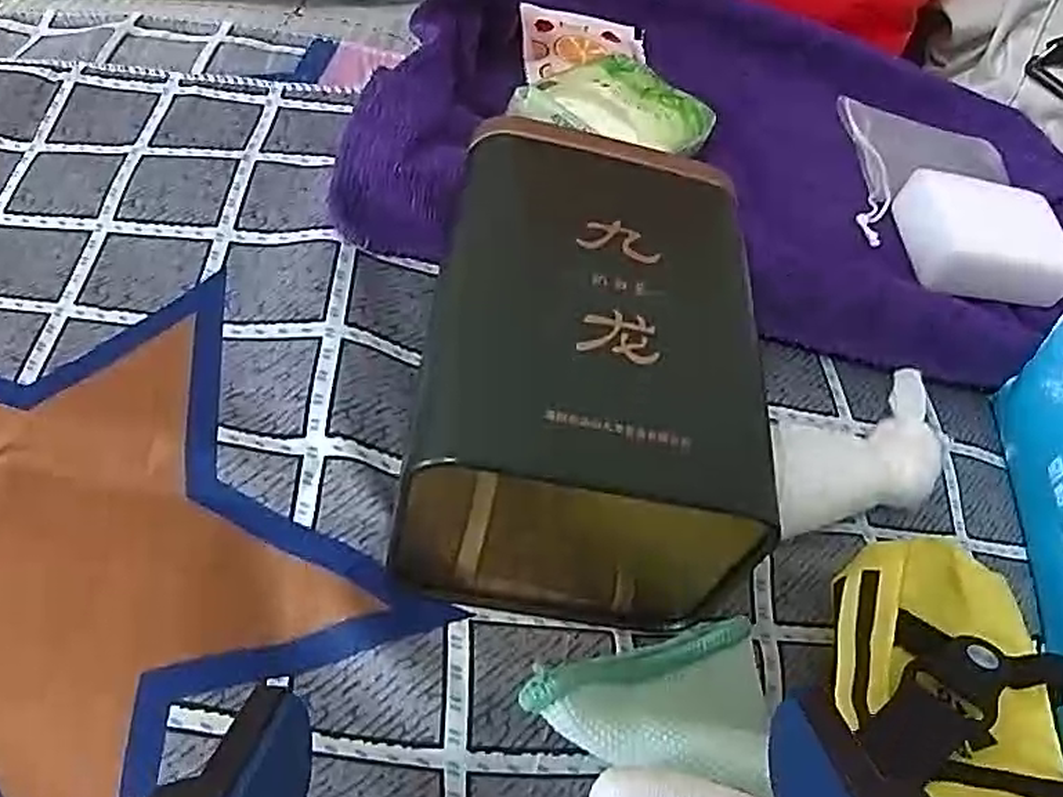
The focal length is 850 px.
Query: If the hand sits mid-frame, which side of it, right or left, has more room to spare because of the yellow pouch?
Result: left
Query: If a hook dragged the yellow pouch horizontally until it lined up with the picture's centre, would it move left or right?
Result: left
